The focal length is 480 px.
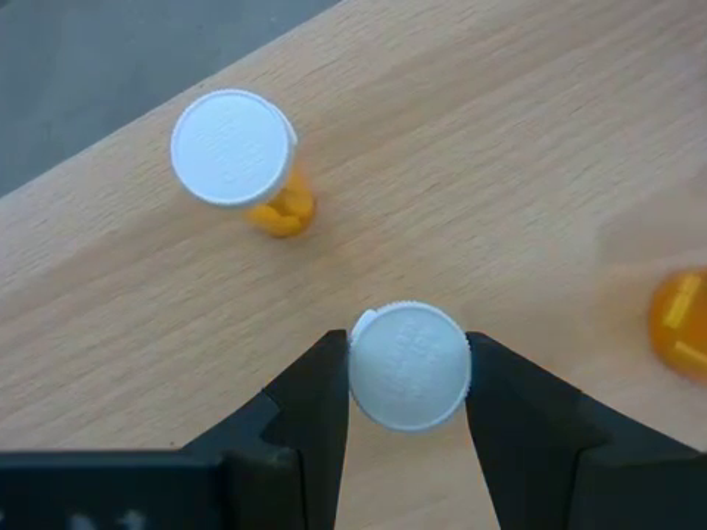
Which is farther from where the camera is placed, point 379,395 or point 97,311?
point 97,311

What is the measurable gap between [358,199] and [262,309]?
0.049m

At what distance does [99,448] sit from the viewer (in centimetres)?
15.8

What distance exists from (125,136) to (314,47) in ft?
0.238

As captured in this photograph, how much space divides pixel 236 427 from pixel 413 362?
43 millimetres

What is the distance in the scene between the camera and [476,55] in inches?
6.46

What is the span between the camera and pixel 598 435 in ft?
0.199

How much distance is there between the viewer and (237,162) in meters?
0.102

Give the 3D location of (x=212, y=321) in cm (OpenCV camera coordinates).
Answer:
(-4.7, 1.9, 16.0)

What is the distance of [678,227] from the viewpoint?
156mm

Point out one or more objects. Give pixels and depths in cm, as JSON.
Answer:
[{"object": "white cap", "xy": [407, 367], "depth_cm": 9.6}]

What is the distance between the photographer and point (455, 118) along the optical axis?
16.3 centimetres

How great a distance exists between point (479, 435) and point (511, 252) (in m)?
0.081

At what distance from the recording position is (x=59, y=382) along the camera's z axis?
0.528 ft

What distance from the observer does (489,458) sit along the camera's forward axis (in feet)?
0.286

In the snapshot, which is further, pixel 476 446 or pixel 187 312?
pixel 187 312

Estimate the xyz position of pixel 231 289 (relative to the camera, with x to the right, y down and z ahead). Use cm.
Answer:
(-4.1, 0.8, 16.1)

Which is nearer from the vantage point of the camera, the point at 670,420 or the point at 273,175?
the point at 273,175
